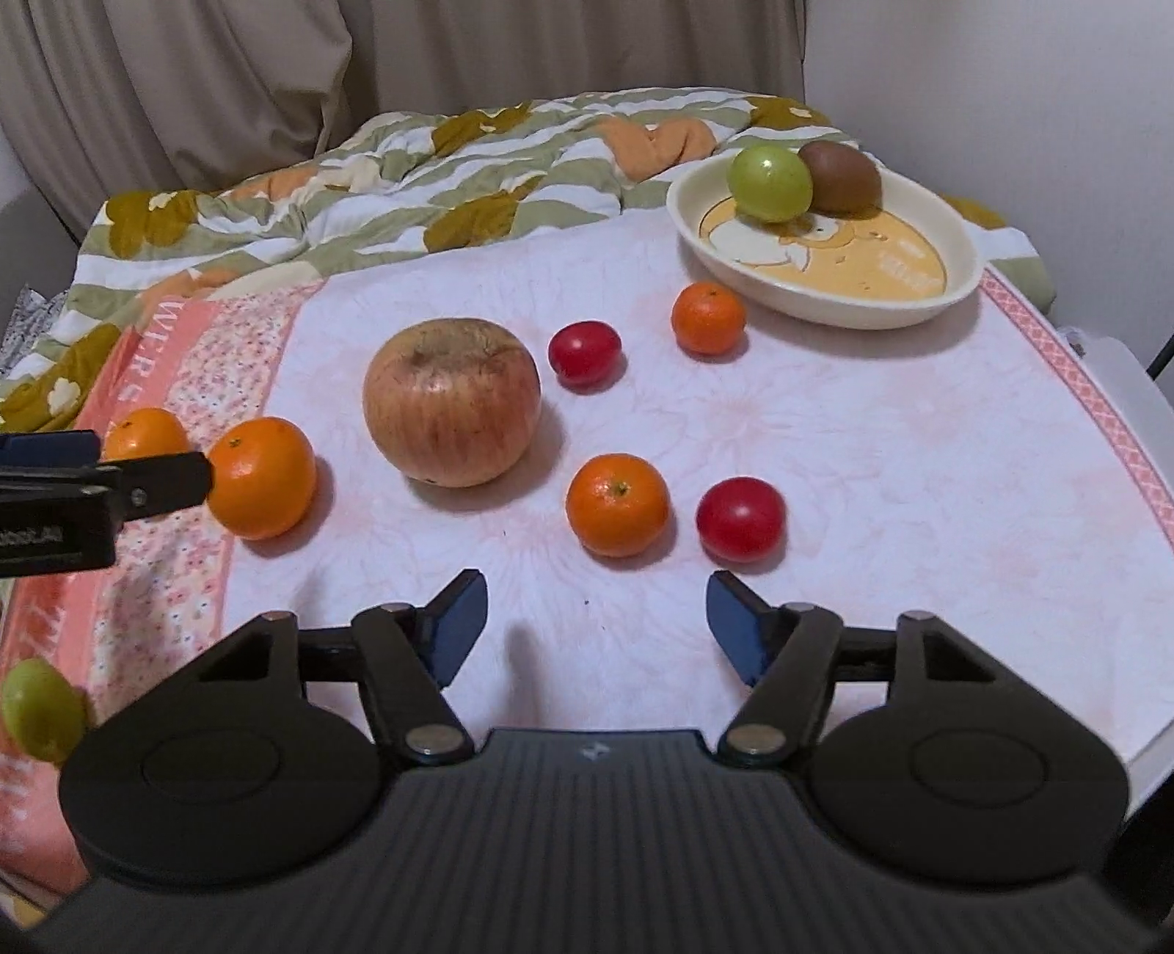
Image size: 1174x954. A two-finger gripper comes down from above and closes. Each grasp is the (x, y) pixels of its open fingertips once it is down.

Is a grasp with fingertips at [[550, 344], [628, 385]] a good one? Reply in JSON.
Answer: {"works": true}

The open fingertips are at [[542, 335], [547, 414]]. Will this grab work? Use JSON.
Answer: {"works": false, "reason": "slips"}

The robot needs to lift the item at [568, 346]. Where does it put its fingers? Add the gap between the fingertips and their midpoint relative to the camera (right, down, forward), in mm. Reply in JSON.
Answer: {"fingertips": [[541, 337], [637, 398]], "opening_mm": 66, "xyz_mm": [-3, -41, 259]}

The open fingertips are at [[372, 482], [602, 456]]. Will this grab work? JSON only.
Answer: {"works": false, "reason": "slips"}

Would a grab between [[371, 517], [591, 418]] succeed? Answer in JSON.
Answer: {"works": false, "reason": "slips"}

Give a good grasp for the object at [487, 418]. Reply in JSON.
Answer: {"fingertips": [[356, 455], [555, 365]]}

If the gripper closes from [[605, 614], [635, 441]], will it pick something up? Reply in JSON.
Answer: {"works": true}

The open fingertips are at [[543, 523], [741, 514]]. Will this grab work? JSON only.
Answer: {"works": false, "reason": "blocked"}

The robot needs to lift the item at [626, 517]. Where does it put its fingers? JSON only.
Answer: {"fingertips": [[610, 603], [622, 449]]}

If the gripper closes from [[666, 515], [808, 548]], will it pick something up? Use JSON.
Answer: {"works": false, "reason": "blocked"}

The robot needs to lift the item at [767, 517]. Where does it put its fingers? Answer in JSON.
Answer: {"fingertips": [[718, 599], [756, 472]]}

